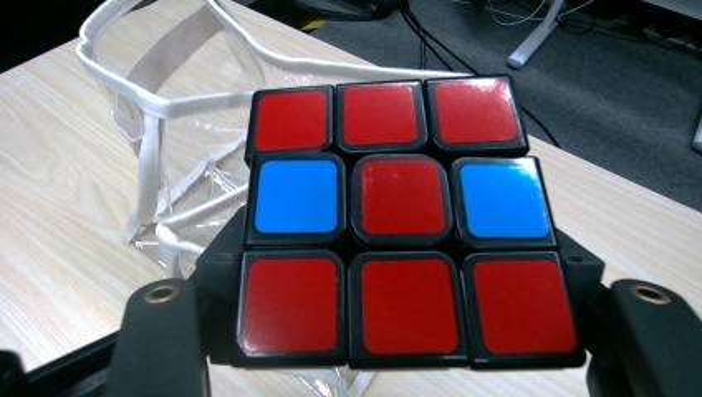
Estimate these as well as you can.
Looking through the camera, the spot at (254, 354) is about 6.4 centimetres away.
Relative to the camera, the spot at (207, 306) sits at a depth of 7.0 centimetres.
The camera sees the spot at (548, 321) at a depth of 6.4 centimetres.
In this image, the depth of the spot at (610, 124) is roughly 137.7 centimetres.
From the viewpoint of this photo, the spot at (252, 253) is 7.2 centimetres away.
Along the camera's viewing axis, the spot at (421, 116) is 8.4 centimetres out.
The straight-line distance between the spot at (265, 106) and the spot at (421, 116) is 3.8 centimetres.
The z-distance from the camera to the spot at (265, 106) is 8.9 centimetres.
